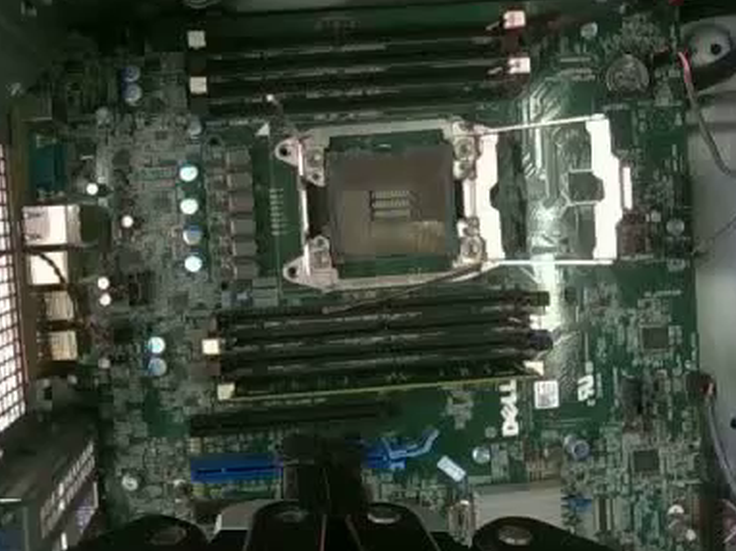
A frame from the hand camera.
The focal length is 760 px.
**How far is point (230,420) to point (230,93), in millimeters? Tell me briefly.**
A string stretched from point (230,420) to point (230,93) would measure 151 mm.

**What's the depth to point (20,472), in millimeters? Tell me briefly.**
From the viewpoint of this photo, point (20,472) is 264 mm away.

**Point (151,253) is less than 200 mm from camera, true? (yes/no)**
No.

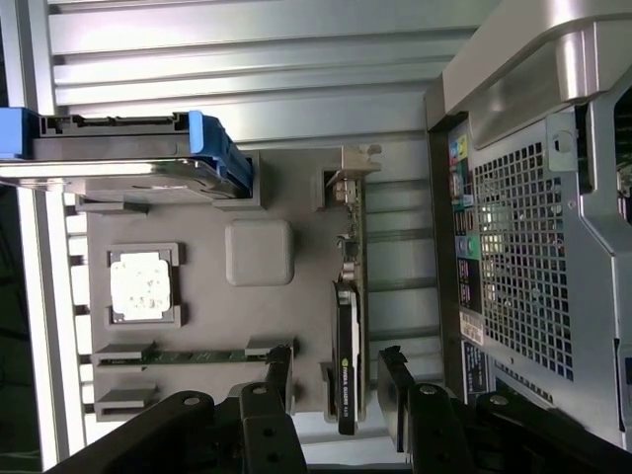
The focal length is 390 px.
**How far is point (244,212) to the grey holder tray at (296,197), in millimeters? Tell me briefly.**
A string stretched from point (244,212) to the grey holder tray at (296,197) would measure 42 mm.

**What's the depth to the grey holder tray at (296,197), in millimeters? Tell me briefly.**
From the viewpoint of this photo, the grey holder tray at (296,197) is 306 mm away.

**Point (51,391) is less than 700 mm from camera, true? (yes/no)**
Yes.

